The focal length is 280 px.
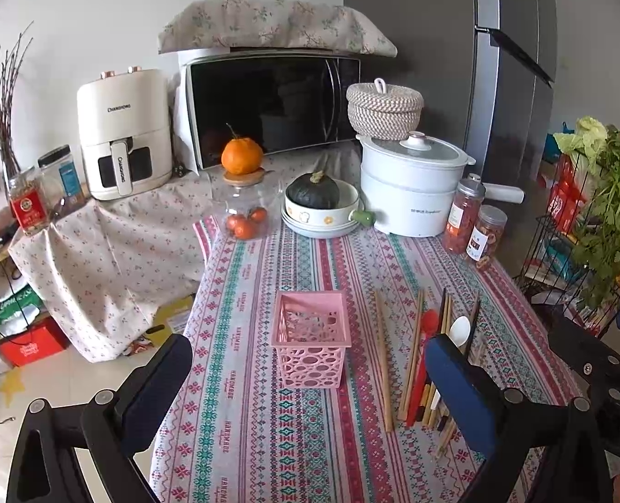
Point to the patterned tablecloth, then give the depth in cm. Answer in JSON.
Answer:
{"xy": [273, 451], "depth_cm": 24.9}

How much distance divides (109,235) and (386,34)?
101.2 cm

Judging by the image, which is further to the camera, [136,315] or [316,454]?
[136,315]

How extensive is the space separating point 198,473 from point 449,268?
0.53 m

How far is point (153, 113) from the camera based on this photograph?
0.52m

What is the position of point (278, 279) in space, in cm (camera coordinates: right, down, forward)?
(-5.4, 4.8, 47.7)

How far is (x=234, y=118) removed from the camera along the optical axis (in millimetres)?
564

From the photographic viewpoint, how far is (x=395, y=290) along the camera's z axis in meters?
0.46

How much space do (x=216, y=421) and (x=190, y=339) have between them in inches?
5.38

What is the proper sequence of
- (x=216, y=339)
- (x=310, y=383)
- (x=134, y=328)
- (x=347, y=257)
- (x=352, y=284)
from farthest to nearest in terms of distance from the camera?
(x=134, y=328)
(x=347, y=257)
(x=352, y=284)
(x=216, y=339)
(x=310, y=383)

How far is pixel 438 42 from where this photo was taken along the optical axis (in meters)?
0.58

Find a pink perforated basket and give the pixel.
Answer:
(311, 336)

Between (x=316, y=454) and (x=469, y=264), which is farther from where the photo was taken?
(x=469, y=264)

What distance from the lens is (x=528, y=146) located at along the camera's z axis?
2.779 feet

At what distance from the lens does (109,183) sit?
51.3 centimetres

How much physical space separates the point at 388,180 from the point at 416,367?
34.3 cm

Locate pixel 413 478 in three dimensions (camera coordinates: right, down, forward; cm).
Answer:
(11.0, 24.1, 21.1)

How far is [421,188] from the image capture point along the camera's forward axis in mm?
491

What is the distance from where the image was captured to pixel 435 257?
52.9 cm
